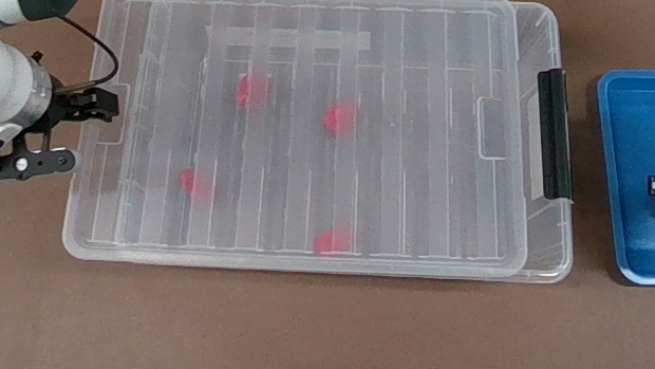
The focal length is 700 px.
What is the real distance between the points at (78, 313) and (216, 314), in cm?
20.5
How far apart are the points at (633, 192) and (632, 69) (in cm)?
20.2
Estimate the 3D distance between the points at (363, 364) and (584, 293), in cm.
34.0
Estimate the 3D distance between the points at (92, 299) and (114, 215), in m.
0.225
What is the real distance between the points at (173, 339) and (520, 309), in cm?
50.9
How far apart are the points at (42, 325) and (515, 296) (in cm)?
69.7
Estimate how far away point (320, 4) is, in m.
0.999
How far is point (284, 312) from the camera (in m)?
1.025
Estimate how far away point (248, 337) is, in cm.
101.4
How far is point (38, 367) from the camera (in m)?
1.006
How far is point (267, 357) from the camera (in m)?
1.006
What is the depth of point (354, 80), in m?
0.956
